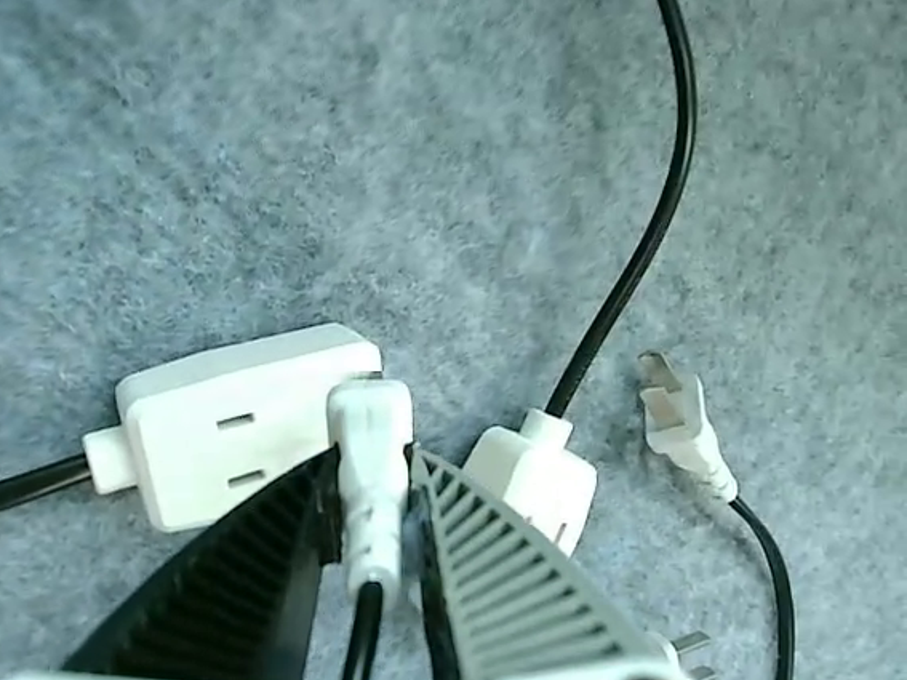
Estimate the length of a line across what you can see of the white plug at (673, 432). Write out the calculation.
True size: about 1.7 cm
Edges: (648, 441), (707, 420)
Size in pixels = sqrt((707 - 648)^2 + (441 - 420)^2) = 63 px
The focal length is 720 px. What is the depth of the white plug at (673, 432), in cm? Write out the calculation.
Depth = focal length * true size / size in pixels = 720 * 1.7 / 63 = 19.4 cm
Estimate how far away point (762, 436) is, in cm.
24.3
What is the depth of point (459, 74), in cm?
17.1
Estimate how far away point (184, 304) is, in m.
0.156
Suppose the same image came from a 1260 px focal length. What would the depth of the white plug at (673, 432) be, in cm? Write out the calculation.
Depth = focal length * true size / size in pixels = 1260 * 1.7 / 63 = 34.0 cm
